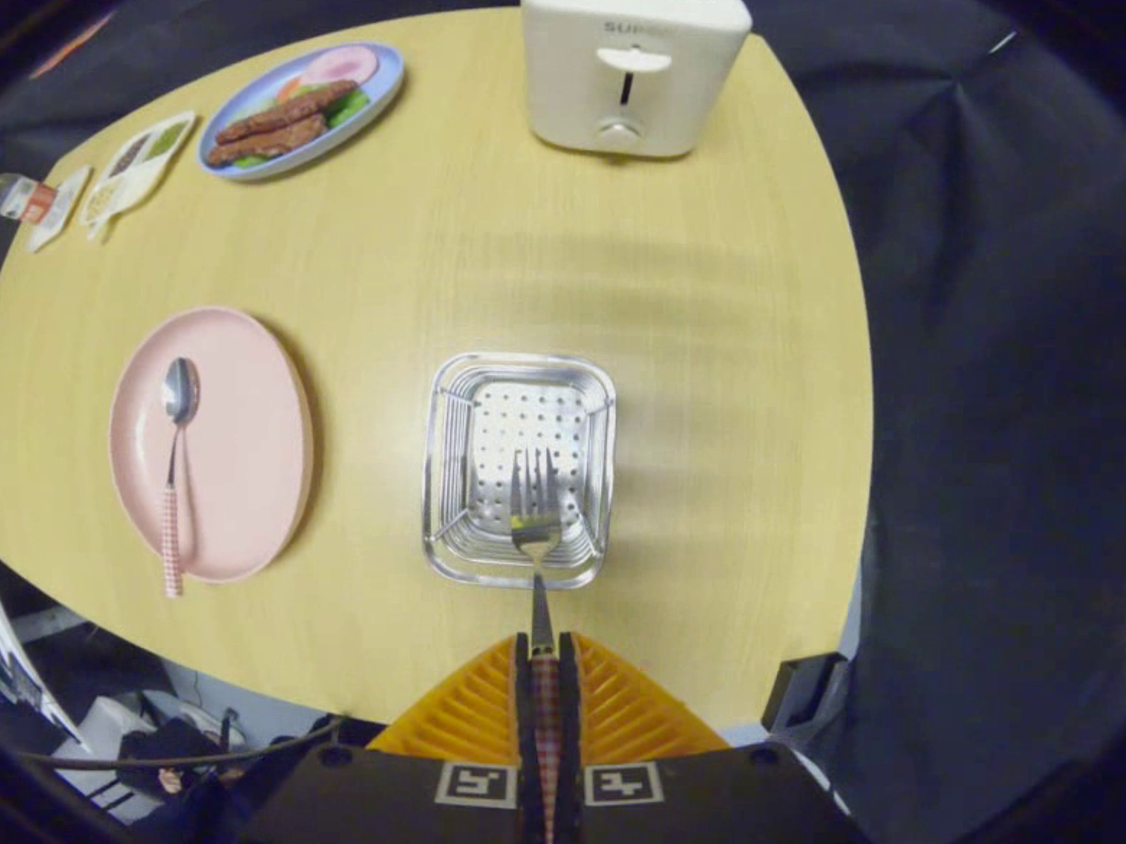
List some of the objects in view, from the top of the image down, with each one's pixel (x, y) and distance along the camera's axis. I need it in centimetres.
brown sausage: [276, 143]; 23.4 cm
silver spoon: [180, 383]; 25.6 cm
metal wire basket: [486, 410]; 27.0 cm
pink plate: [245, 458]; 27.0 cm

